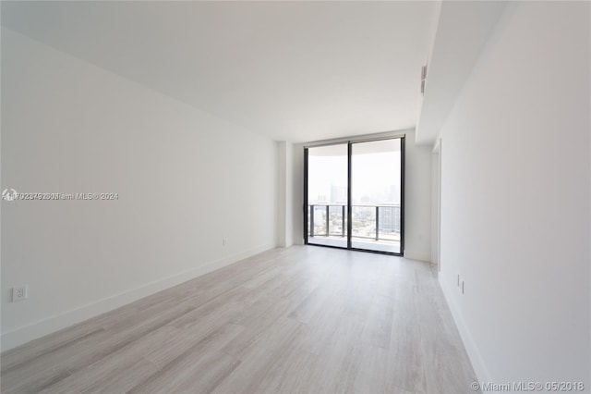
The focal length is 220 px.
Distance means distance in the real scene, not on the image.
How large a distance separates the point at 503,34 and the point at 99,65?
10.8 feet

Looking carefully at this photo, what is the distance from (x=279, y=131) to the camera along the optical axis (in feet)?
14.8

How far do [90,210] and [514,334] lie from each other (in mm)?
3363

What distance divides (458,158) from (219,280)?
3.28 meters

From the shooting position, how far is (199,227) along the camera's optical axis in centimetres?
341

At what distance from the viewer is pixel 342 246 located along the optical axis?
525 centimetres

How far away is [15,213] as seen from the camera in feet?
5.87

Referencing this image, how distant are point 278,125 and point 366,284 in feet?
9.94

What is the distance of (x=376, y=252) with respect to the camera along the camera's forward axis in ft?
15.3

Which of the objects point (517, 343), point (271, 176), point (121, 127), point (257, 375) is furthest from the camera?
point (271, 176)

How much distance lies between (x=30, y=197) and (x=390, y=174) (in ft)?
16.8

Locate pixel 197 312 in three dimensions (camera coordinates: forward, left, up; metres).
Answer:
(2.31, 1.03, -1.21)

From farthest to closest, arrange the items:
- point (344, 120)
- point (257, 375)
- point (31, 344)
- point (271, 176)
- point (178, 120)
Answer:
point (271, 176)
point (344, 120)
point (178, 120)
point (31, 344)
point (257, 375)

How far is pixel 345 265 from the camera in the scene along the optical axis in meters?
3.83

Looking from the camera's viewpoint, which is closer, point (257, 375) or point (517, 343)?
point (517, 343)

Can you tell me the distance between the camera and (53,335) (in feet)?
6.31

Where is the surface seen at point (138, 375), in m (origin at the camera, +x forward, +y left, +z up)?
(1.50, 1.07, -1.21)

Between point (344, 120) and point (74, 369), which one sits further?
point (344, 120)

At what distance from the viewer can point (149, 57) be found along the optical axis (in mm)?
2098

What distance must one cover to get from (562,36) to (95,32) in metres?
2.85

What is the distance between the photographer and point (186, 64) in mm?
2199

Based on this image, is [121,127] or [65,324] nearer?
[65,324]

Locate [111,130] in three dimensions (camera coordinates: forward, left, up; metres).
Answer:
(2.37, 1.98, 0.71)
